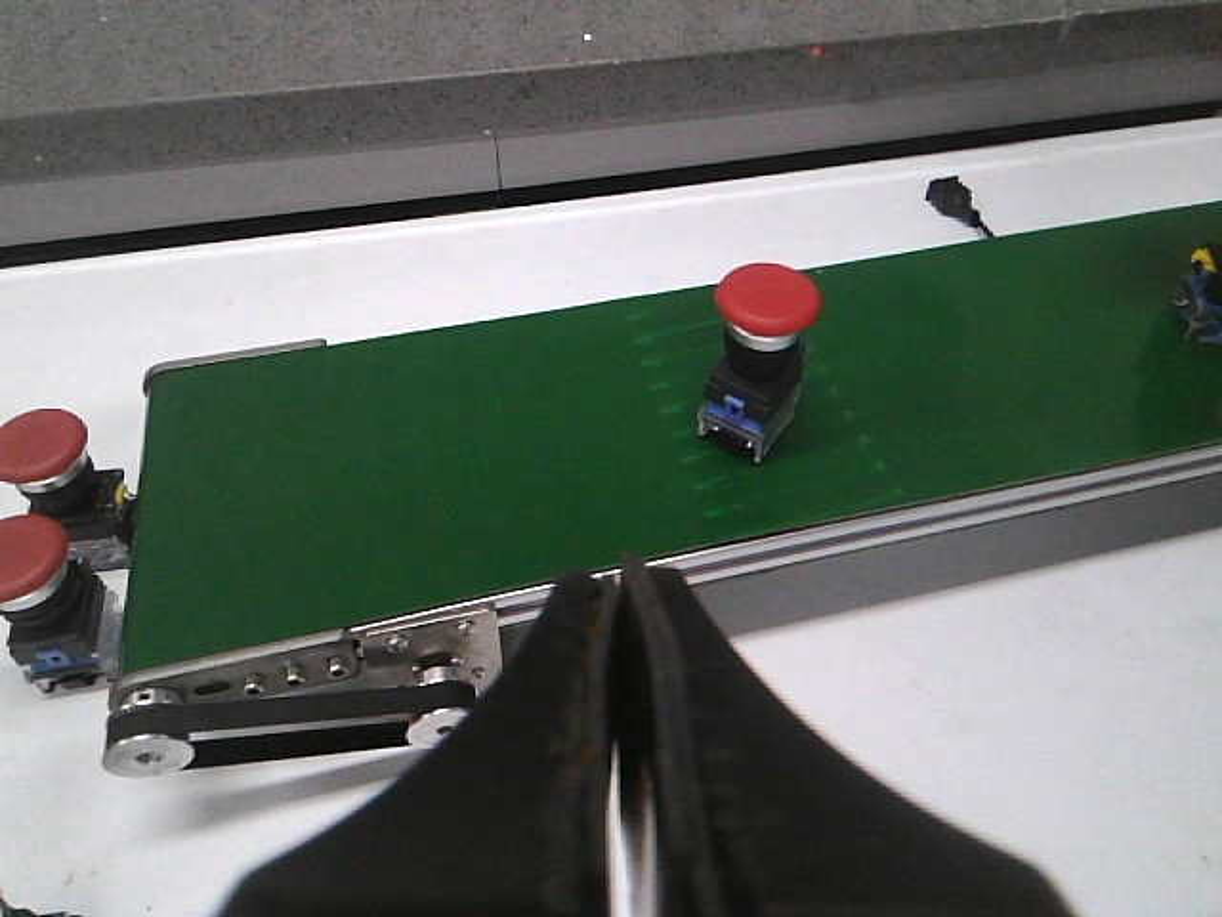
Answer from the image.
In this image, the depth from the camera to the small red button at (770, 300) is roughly 346 millimetres.
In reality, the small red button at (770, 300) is 39 millimetres wide.
